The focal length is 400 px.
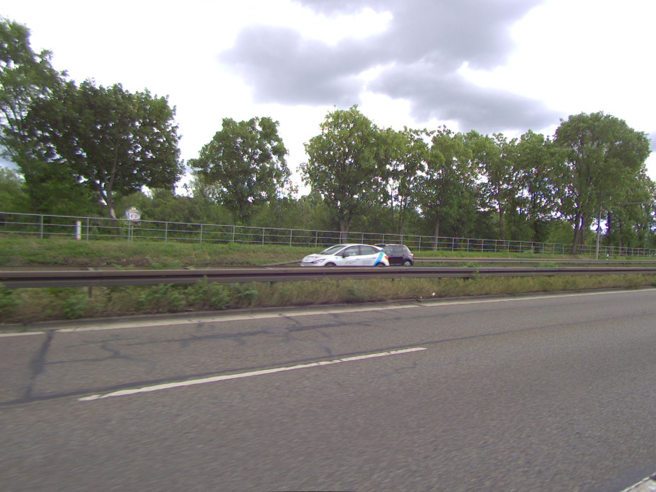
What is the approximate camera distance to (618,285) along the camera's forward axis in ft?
57.5

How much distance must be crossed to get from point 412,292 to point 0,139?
88.0ft

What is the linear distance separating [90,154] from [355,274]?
73.0ft

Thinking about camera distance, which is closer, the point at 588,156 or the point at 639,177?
the point at 588,156

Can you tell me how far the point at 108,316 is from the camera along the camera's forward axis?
726cm

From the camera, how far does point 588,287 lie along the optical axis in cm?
1634

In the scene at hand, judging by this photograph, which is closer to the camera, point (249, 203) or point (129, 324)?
point (129, 324)

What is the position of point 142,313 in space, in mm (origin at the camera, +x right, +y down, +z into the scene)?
(-3555, 1249, 7595)

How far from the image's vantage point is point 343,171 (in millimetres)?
32977

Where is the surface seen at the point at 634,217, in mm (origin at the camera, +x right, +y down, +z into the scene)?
(49369, -4370, 66790)

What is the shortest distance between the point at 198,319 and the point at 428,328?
4.36m

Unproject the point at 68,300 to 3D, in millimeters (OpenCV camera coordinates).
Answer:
(-4621, 930, 7027)

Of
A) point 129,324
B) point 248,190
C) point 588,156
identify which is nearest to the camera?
point 129,324

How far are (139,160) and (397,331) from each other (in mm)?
26560

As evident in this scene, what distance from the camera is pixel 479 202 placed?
53.7 meters

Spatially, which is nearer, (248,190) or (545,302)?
(545,302)

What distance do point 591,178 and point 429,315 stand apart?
151 feet

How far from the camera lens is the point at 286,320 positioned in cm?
789

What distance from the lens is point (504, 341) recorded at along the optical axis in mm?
6655

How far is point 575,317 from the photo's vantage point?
9010 mm

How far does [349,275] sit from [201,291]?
400 centimetres

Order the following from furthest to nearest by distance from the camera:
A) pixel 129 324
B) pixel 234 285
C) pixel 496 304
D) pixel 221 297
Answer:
pixel 496 304 > pixel 234 285 > pixel 221 297 > pixel 129 324

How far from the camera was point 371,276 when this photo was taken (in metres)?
11.0
